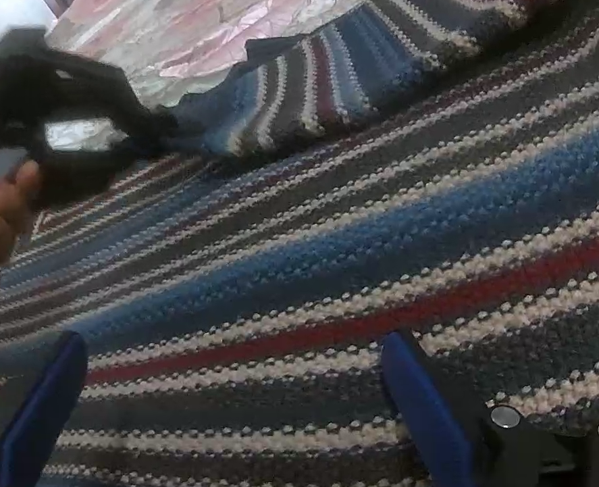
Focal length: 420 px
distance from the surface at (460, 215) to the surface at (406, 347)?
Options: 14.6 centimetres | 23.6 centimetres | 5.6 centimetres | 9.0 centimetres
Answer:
5.6 centimetres
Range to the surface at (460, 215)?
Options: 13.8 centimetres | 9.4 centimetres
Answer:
13.8 centimetres
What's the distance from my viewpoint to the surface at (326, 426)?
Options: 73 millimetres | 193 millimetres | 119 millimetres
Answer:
119 millimetres
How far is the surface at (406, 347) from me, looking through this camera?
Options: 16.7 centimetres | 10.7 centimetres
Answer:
10.7 centimetres
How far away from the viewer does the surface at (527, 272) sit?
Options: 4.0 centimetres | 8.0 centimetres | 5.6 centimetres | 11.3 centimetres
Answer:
11.3 centimetres
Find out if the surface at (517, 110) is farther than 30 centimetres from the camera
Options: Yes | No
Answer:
No
